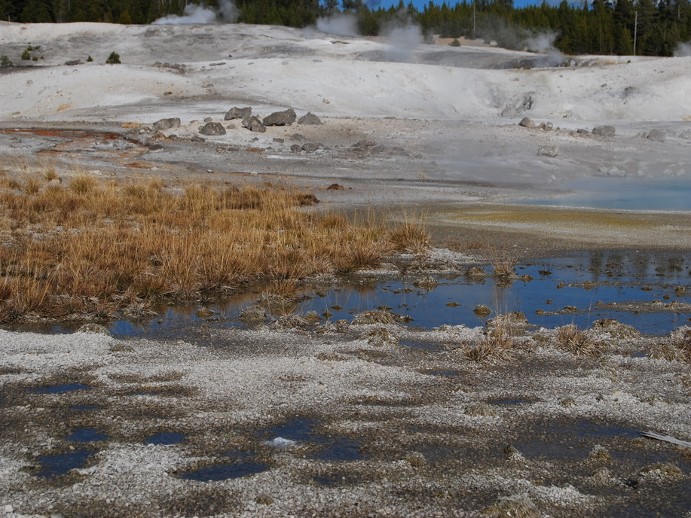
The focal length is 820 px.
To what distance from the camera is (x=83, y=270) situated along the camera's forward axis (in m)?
8.15

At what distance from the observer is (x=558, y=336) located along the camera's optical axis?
6248 mm

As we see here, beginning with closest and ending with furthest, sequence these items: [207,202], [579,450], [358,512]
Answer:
1. [358,512]
2. [579,450]
3. [207,202]

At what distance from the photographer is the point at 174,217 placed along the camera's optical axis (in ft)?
41.4

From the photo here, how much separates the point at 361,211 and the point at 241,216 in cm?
280

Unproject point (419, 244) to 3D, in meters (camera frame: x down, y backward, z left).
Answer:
(-0.19, -10.62, -0.95)

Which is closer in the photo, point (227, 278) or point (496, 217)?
point (227, 278)

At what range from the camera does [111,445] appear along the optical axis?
165 inches

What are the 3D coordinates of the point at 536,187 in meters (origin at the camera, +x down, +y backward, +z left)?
(-1.79, -20.76, -4.80)

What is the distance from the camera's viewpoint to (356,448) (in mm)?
4246

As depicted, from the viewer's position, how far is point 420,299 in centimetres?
823

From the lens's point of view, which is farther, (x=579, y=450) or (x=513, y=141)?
(x=513, y=141)

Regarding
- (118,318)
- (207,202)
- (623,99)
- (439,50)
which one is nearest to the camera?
(118,318)

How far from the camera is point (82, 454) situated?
4103 mm

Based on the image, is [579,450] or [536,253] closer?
[579,450]

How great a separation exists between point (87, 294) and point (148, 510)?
170 inches

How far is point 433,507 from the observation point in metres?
3.61

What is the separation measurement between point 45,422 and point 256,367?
1.50 metres

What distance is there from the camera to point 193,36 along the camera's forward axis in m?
70.0

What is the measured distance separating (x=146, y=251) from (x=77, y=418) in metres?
5.01

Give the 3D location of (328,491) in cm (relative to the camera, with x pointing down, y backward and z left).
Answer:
(105, -372, 8)

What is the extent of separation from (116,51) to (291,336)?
62290 mm

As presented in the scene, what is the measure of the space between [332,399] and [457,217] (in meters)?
9.88
